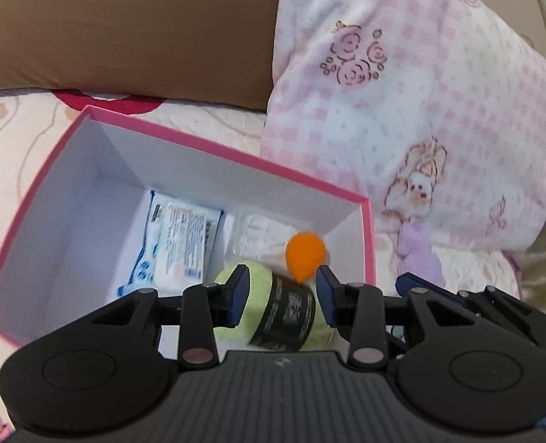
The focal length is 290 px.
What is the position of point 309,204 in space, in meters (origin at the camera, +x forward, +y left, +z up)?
(0.299, -0.038, 0.018)

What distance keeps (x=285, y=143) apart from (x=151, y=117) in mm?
184

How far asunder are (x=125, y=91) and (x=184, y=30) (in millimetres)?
127

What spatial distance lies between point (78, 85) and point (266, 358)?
423mm

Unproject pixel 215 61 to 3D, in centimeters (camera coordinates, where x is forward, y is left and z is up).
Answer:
(29.4, 6.8, 18.4)

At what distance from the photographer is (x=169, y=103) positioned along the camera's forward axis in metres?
0.35

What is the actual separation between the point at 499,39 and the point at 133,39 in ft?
1.56

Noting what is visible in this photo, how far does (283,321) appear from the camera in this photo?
0.763 feet

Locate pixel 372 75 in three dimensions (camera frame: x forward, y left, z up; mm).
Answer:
(280, -111, 163)

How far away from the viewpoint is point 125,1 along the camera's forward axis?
0.705 feet

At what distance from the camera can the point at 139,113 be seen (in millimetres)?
338

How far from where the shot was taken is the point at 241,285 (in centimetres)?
12.0

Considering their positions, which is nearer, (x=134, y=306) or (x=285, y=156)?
(x=134, y=306)

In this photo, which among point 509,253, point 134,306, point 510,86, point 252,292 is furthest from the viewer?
point 509,253

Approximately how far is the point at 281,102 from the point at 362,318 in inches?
11.23

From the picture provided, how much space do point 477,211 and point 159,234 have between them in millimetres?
465

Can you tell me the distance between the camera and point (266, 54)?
11.63 inches

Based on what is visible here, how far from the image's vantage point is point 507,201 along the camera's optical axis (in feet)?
1.27

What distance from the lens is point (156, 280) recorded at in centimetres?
23.3

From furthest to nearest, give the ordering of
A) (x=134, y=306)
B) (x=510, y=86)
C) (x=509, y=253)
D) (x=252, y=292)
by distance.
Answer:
(x=509, y=253)
(x=510, y=86)
(x=252, y=292)
(x=134, y=306)

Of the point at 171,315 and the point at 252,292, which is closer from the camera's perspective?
the point at 171,315

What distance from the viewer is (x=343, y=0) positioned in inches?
9.07

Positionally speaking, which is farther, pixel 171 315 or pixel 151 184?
pixel 151 184
